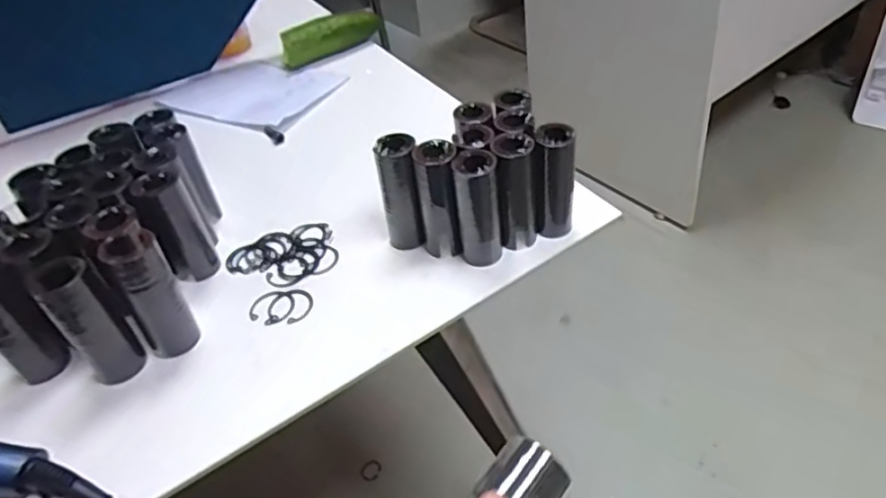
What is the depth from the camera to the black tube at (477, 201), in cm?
53.8
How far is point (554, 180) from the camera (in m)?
0.545
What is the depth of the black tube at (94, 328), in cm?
45.5
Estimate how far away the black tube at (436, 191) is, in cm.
54.7
